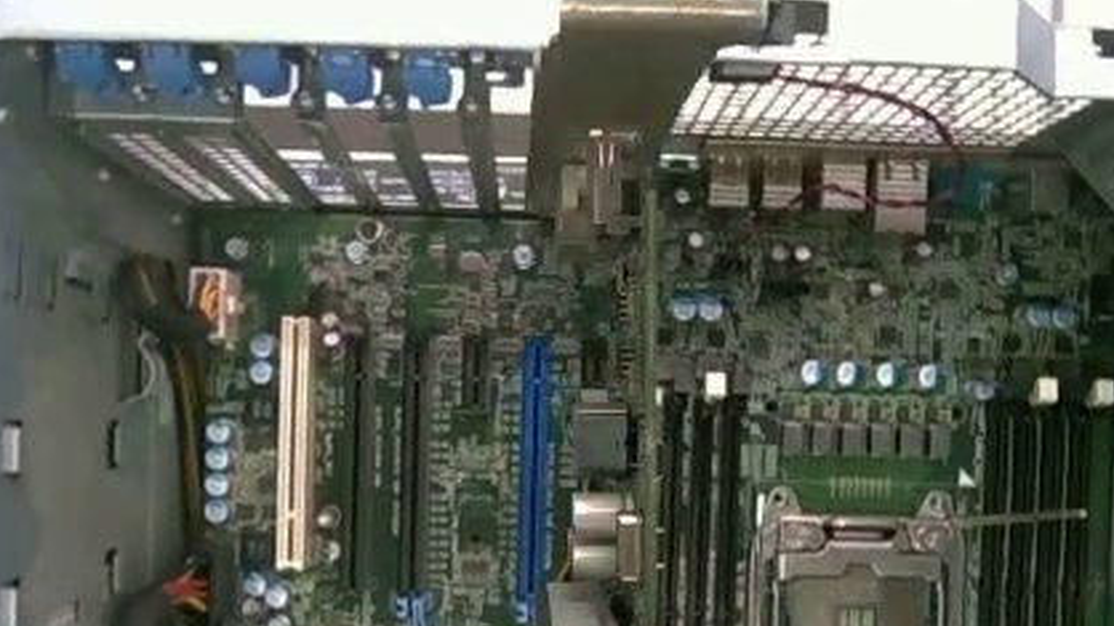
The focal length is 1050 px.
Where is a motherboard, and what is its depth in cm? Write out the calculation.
Location: (832, 384)
Opposite edges: (205, 507), (1103, 541)
Size in pixels = √((1103 - 205)² + (541 - 507)²) = 899 px
Real size ≈ 31.7 cm
Distance = focal length · real size / size in pixels = 1050 · 31.7 / 899 = 37.0 cm
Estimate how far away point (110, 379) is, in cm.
30.8
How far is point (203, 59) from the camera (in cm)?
25.2
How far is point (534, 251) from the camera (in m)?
0.37
